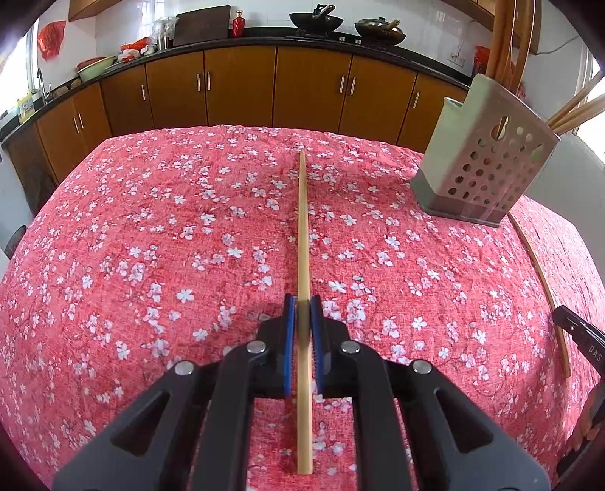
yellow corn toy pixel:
not in the image
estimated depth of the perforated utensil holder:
0.151 metres
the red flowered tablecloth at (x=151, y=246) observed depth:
0.146 metres
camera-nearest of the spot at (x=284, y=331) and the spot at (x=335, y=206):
the spot at (x=284, y=331)
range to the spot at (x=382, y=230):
0.180 metres
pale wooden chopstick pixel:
(x=303, y=234)
